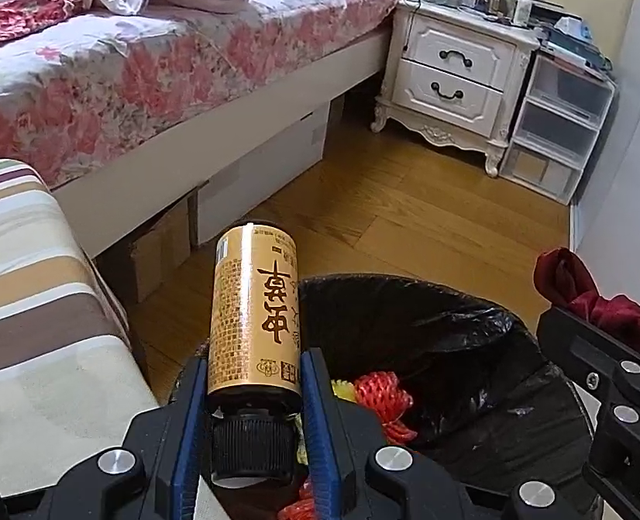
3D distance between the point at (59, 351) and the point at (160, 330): 0.839m.
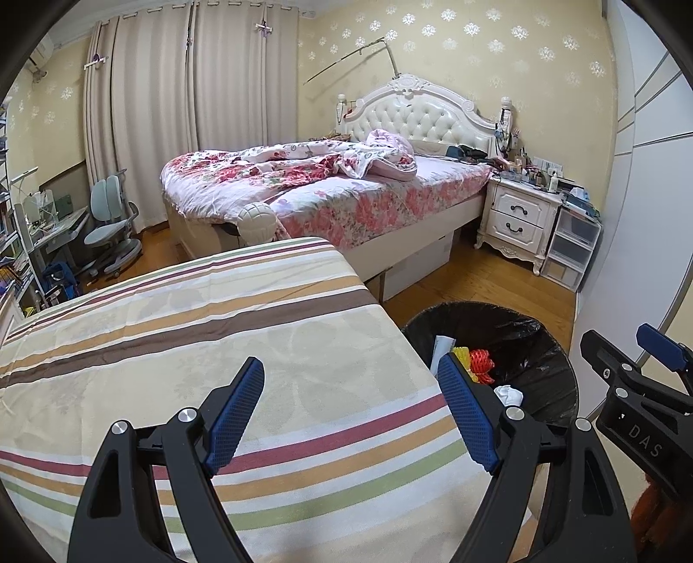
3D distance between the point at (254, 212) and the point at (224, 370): 0.415m.
